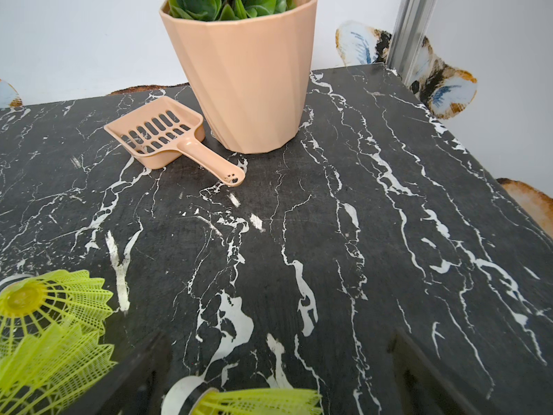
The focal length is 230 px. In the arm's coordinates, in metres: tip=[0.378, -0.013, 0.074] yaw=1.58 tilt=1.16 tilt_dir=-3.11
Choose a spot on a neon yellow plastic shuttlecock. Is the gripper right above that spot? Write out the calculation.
Neon yellow plastic shuttlecock: pixel (192, 398)
Spot straight below the gripper: (287, 369)
Gap right in the image ≈ -0.048 m
Gap up in the image ≈ -0.015 m
Image right, in the arm's axes = (cos(yaw), sin(yaw)) = (cos(1.58), sin(1.58)) = (-0.009, 1.000)
Image up, in the arm's axes = (-sin(yaw), cos(yaw)) = (-1.000, -0.009)
Move = gap right × image right + gap up × image up = -0.048 × (-0.009, 1.000) + (-0.015) × (-1.000, -0.009) = (0.015, -0.048) m
Goal = tip + move = (0.378, -0.013) + (0.015, -0.048) = (0.393, -0.061) m
Length of the move = √(0.015² + (-0.048)²) = 0.050 m
Lined up (within 0.02 m)? 0.050 ≥ 0.02, so no
